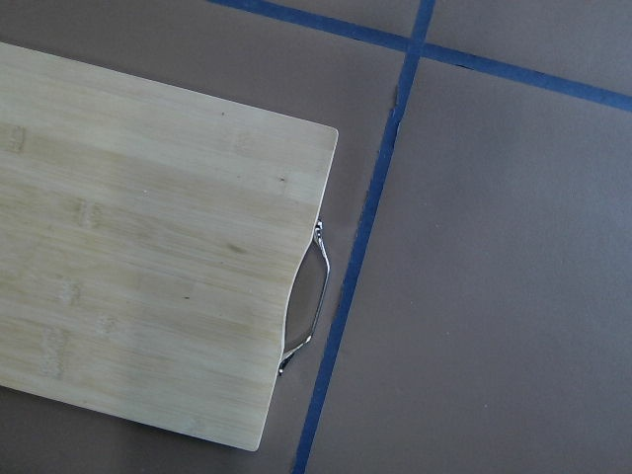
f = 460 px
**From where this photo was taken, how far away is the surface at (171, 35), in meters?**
~0.327m.

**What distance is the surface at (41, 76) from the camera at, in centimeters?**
~32.3cm.

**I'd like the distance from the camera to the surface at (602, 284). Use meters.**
~0.333m.

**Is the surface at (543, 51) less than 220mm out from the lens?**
No.

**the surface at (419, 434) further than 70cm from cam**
No.

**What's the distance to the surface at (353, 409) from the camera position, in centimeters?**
~34.4cm.

